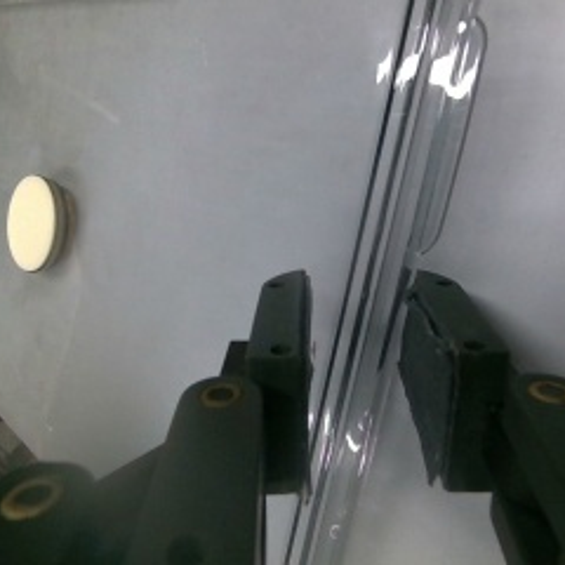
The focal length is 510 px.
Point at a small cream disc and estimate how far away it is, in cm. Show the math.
Location: (34, 220)
Edges: (36, 177), (36, 269)
Size in the image = 269 − 177 = 92 px
Physical size ≈ 3.4 cm
Distance = focal length × physical size ÷ size in the image = 510 × 3.4 ÷ 92 = 18.8 cm
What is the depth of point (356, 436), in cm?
9.5
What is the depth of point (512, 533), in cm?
6.5
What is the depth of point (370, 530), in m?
0.110
